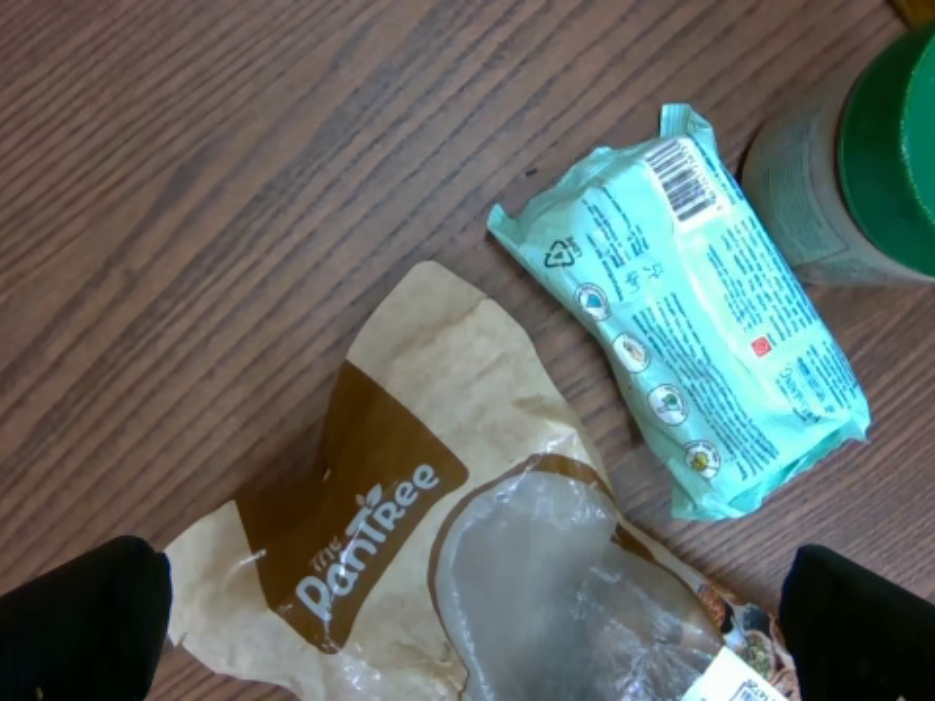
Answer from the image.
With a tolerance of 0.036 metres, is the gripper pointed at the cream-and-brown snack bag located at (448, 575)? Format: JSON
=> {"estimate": false}
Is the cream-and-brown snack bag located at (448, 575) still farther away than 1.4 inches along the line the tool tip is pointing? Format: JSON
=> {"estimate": true}
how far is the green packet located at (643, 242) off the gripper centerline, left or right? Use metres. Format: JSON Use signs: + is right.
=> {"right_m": 0.056}
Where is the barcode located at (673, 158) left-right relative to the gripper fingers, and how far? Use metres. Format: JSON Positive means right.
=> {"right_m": 0.066}
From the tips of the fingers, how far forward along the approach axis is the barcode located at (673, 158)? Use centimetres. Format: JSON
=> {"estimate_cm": 13.7}
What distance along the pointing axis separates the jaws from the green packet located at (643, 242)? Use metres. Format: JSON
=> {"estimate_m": 0.122}
